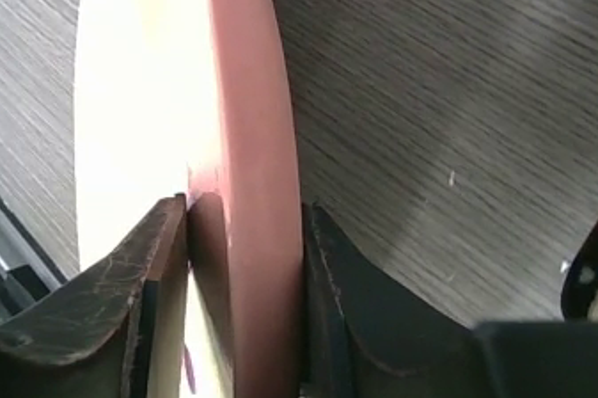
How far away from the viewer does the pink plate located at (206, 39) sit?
0.113 metres
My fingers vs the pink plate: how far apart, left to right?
left by 0.006 metres
